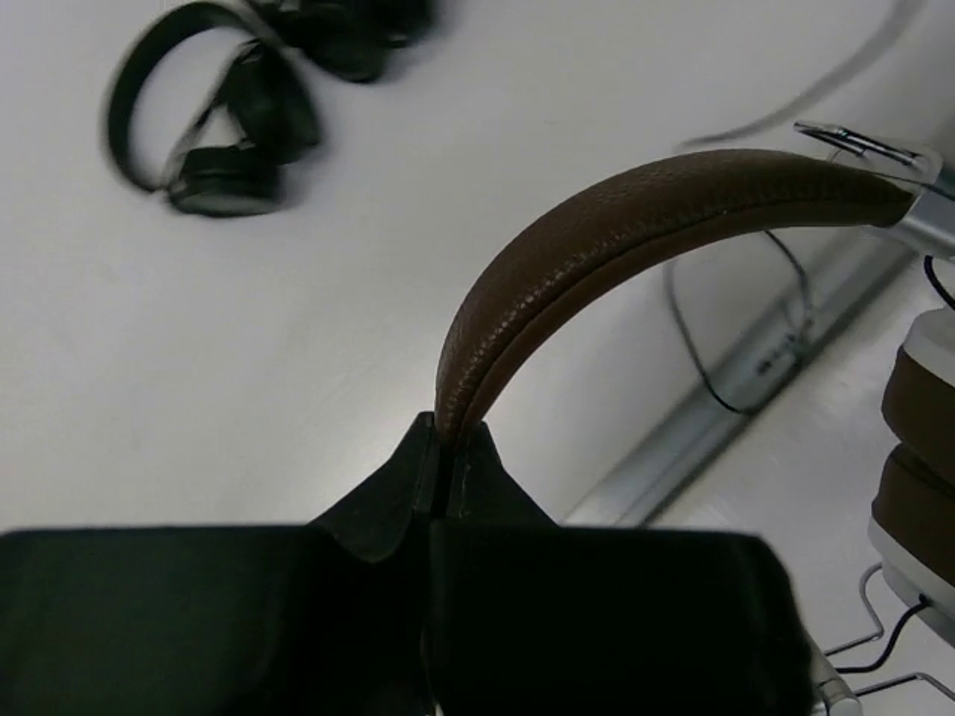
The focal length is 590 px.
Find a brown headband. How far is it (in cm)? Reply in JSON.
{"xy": [654, 212], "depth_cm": 11.2}
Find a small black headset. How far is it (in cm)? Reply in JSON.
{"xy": [233, 179], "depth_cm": 37.5}
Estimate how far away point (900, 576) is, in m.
0.174
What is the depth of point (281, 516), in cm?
43.3
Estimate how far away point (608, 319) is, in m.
0.401
